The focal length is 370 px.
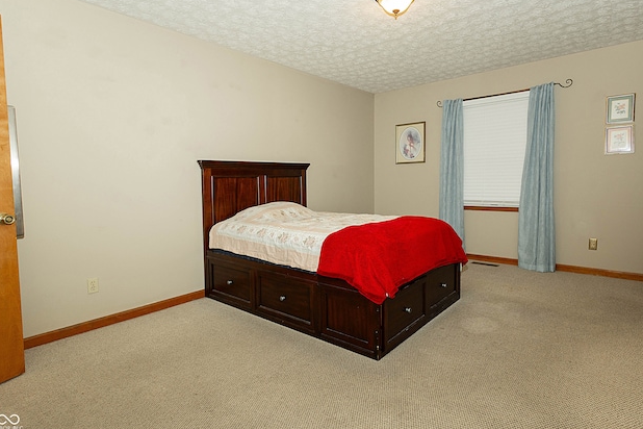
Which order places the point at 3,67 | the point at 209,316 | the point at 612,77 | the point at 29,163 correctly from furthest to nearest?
the point at 612,77 → the point at 209,316 → the point at 29,163 → the point at 3,67

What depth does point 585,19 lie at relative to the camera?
10.9 ft

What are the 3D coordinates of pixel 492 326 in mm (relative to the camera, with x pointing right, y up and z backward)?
(1325, -866, -2868)

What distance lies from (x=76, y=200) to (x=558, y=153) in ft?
16.6

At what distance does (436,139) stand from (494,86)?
1.00 metres

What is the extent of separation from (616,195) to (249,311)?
4174mm

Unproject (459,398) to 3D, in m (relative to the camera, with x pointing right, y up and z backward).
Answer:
(0.72, -0.96, -1.94)

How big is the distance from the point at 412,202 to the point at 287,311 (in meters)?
3.45

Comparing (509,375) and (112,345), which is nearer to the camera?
(509,375)

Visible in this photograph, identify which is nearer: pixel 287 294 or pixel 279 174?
pixel 287 294

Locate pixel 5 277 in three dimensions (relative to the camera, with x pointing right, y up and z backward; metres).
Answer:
(-1.79, -0.36, -2.08)

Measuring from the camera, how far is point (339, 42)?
12.2ft

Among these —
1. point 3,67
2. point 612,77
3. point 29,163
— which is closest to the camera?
point 3,67

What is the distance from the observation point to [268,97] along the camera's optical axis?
14.1ft

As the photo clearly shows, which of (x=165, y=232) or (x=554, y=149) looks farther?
(x=554, y=149)

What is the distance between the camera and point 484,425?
172 centimetres

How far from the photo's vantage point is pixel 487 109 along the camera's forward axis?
16.4ft

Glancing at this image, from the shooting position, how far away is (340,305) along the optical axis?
255 centimetres

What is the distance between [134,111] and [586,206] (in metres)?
4.91

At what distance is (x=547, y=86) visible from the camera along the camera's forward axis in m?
4.41

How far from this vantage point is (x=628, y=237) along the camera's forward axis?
13.5 ft

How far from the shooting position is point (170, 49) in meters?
3.35

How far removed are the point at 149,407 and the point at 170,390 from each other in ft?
0.51
